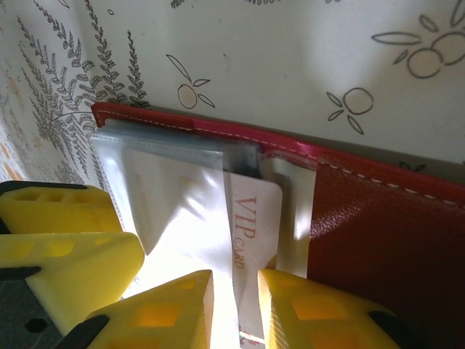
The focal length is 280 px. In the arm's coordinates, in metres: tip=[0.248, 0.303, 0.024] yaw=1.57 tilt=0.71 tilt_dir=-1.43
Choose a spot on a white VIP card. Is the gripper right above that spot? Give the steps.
White VIP card: pixel (251, 233)
Where the gripper would land: (246, 274)
Offset right in the picture ≈ 0.001 m
Offset up in the picture ≈ 0.019 m
Picture right, in the arm's axes = (cos(yaw), sin(yaw)) = (cos(1.57), sin(1.57)) = (0.001, 1.000)
Picture up, in the arm's axes = (-sin(yaw), cos(yaw)) = (-1.000, 0.001)
Move = offset right × picture right + offset up × picture up = 0.001 × (0.001, 1.000) + 0.019 × (-1.000, 0.001) = (-0.019, 0.001) m
Target = tip + move = (0.248, 0.303) + (-0.019, 0.001) = (0.229, 0.304) m
Length of the move = √((-0.019)² + 0.001²) = 0.019 m
Lined up (within 0.02 m)? 0.019 < 0.02, so yes
